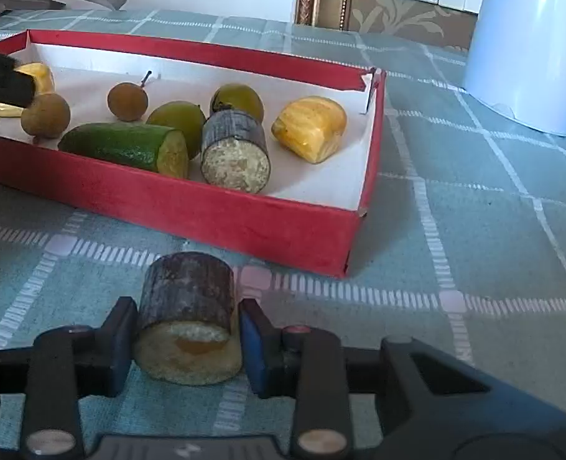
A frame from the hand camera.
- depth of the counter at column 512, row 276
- 22.1 cm
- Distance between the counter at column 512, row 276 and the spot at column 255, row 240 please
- 13.7 cm
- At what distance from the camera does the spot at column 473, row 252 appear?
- 23.3 cm
